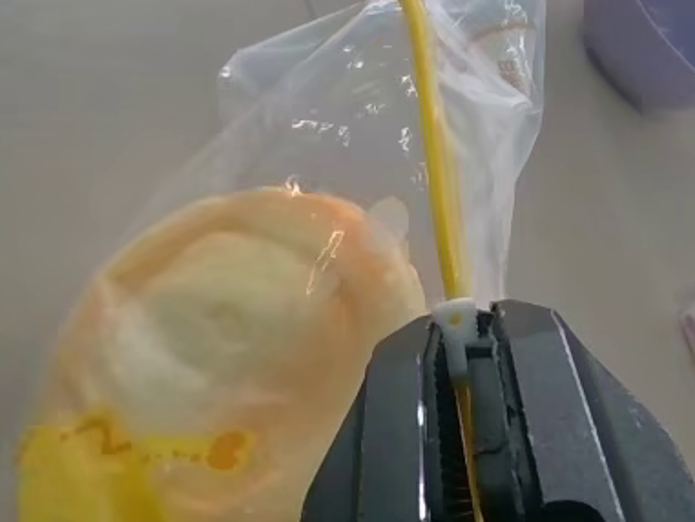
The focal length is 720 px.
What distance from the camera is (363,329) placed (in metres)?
0.140

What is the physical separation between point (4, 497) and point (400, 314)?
10.8cm

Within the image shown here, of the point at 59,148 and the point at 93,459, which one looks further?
the point at 59,148

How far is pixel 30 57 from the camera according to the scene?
233 mm

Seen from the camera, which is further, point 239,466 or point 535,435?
point 239,466

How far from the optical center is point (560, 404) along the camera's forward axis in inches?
2.72

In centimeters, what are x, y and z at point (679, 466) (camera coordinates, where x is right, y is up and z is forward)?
(3.1, -1.9, 6.3)

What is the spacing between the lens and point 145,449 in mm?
143

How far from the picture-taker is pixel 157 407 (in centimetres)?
14.6

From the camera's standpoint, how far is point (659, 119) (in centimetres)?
56.3

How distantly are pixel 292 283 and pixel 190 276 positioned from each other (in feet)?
0.074

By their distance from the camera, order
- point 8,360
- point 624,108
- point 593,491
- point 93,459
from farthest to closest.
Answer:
1. point 624,108
2. point 8,360
3. point 93,459
4. point 593,491

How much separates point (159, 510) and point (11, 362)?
0.237 feet

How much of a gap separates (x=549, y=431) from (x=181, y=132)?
21.2cm

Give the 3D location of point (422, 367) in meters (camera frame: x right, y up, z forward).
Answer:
(0.009, -0.012, 0.081)

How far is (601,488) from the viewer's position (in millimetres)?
61

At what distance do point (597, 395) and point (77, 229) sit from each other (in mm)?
181

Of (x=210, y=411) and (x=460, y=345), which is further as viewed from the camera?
(x=210, y=411)

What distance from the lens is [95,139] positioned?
23.3cm

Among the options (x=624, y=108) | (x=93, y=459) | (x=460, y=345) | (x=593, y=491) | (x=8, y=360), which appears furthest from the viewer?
(x=624, y=108)

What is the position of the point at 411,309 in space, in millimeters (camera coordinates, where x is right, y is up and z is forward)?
(12, -9, 135)

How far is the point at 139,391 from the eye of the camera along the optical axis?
0.484ft
